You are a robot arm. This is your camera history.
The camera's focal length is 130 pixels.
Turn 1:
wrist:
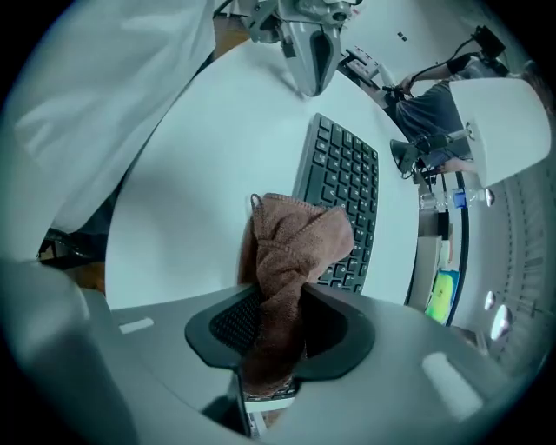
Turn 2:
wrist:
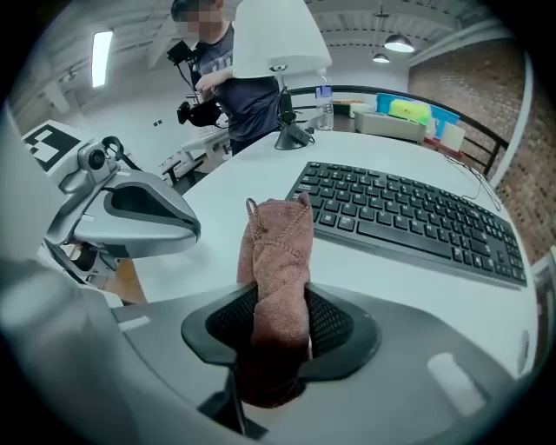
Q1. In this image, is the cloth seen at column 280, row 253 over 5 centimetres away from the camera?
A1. yes

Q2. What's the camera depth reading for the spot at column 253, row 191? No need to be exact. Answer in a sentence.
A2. That's 22 centimetres.

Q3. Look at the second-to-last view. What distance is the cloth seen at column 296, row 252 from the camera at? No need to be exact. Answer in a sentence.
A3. It's roughly 11 centimetres from the lens.

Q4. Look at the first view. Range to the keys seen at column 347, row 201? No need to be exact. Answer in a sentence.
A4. I'd say 15 centimetres.

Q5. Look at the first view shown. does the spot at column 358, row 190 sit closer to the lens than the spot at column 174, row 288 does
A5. no

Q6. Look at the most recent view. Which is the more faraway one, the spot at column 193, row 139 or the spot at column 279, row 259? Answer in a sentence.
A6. The spot at column 193, row 139 is the more distant one.

